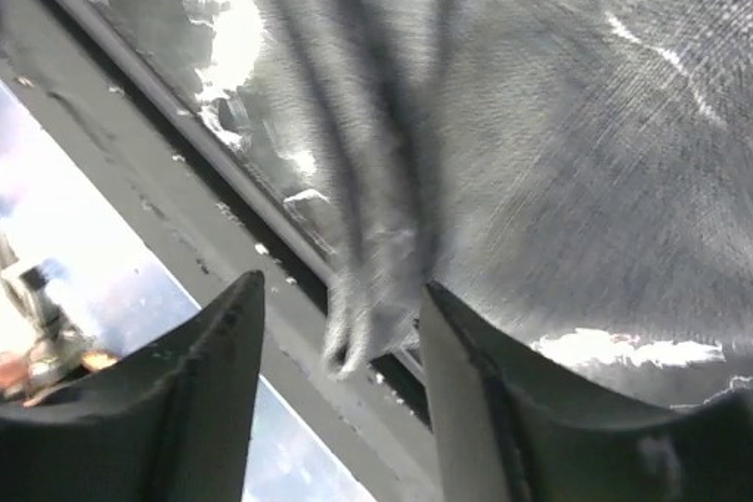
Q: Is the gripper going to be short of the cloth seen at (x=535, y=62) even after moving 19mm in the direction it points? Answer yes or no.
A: Yes
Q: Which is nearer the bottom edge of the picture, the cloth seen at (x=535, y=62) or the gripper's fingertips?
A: The gripper's fingertips
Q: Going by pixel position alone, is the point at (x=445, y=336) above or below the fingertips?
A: Below
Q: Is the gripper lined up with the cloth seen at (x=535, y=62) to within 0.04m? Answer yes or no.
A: No
